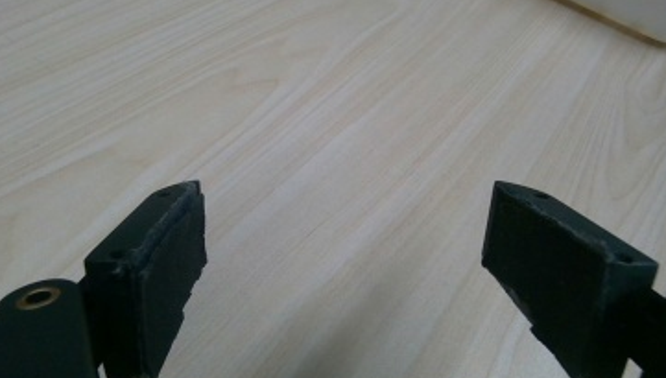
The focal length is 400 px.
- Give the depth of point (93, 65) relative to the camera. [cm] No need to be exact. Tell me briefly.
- From where the picture was taken, point (93, 65) is about 20 centimetres away.
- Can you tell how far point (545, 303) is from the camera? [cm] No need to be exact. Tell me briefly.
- The camera is separated from point (545, 303) by 8 centimetres.
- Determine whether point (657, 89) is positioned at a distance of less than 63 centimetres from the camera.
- yes
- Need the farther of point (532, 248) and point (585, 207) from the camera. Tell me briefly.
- Of the pair point (532, 248) and point (585, 207), the one farther out is point (585, 207).
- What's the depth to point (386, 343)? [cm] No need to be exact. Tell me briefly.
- Point (386, 343) sits 14 centimetres from the camera.
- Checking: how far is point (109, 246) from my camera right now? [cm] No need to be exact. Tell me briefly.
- Point (109, 246) appears at a camera distance of 7 centimetres.
